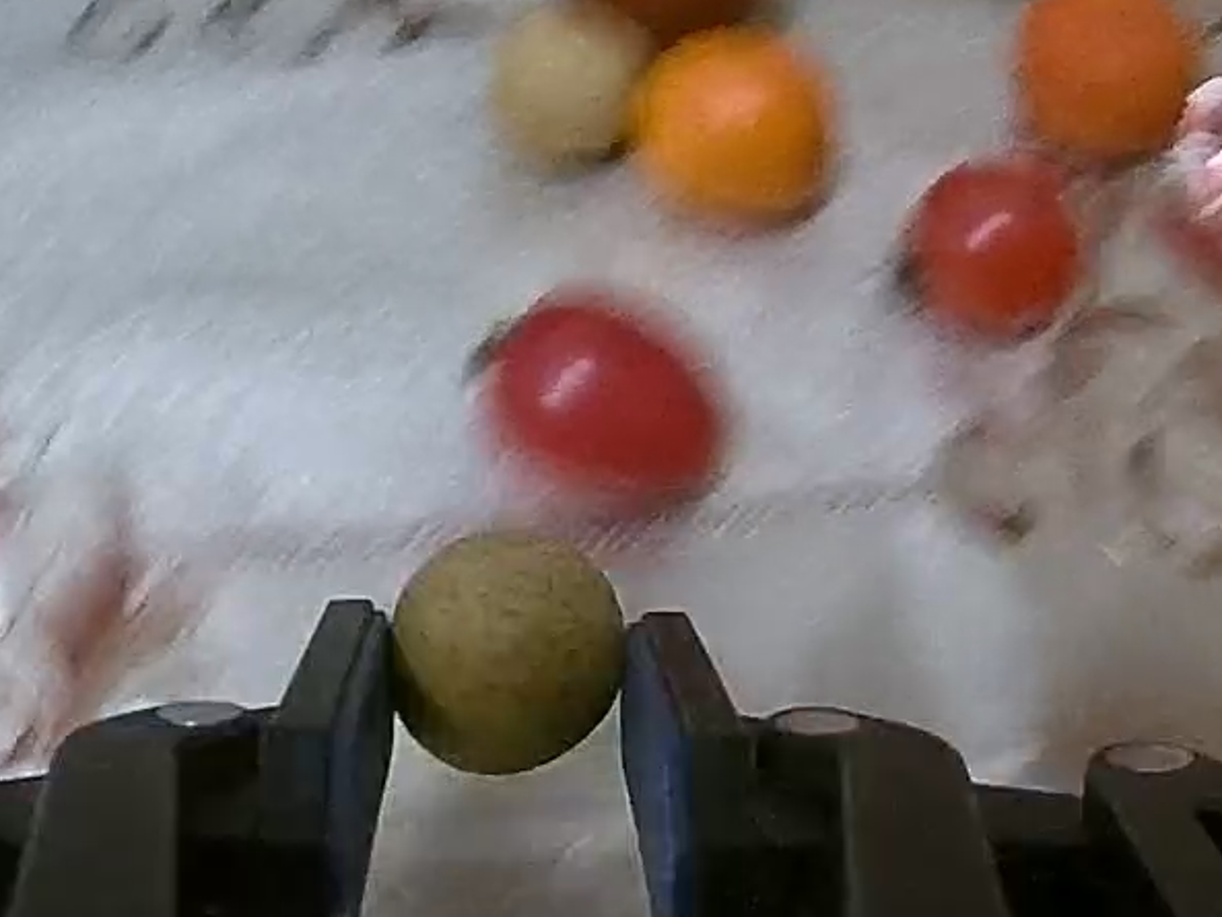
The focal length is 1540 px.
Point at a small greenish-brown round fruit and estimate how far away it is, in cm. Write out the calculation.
Location: (507, 652)
Endpoints: (507, 530), (507, 775)
Size in pixels = 775 - 530 = 245 px
True size ≈ 2.4 cm
Depth = focal length * true size / size in pixels = 1540 * 2.4 / 245 = 15.1 cm
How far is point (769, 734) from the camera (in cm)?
10.8
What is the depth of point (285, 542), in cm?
21.3
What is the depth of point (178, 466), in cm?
21.9
